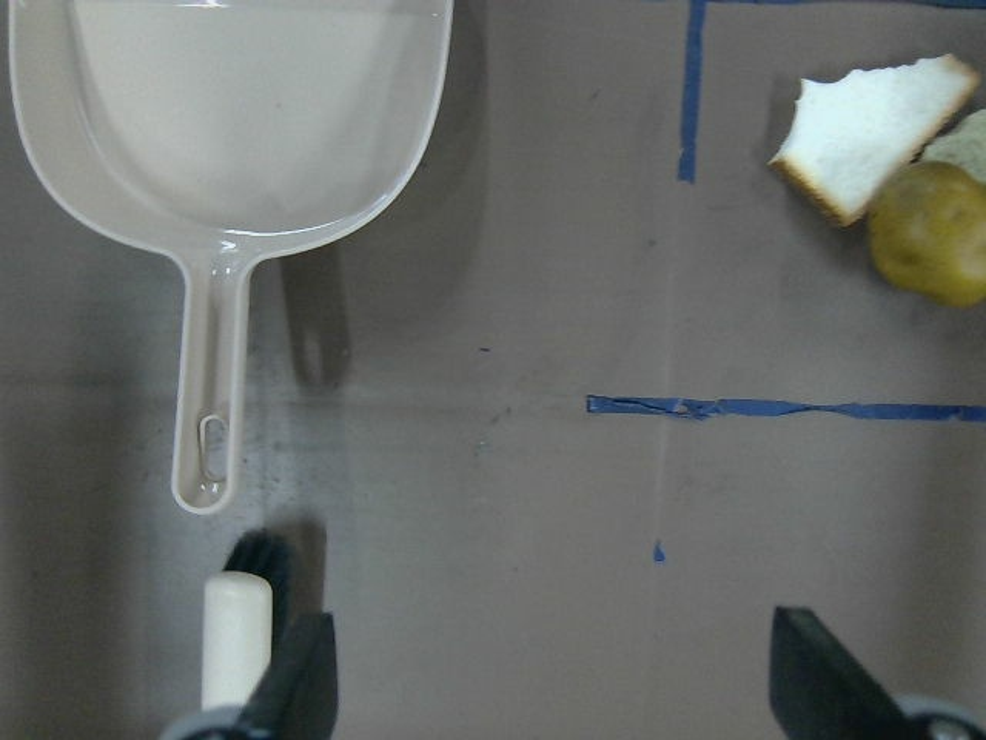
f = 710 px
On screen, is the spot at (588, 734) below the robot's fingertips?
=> Yes.
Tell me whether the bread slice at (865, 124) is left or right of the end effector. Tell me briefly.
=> Hmm, right.
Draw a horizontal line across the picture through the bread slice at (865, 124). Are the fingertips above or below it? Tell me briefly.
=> The fingertips appear below the bread slice at (865, 124) in the picture.
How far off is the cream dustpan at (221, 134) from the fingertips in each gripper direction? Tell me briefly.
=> 172 mm to the left, 171 mm up and 270 mm forward from the fingertips.
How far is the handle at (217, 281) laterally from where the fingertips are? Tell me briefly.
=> 156 mm to the left, roughly.
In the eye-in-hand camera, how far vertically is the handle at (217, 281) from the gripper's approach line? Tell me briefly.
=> Estimate: 85 mm up.
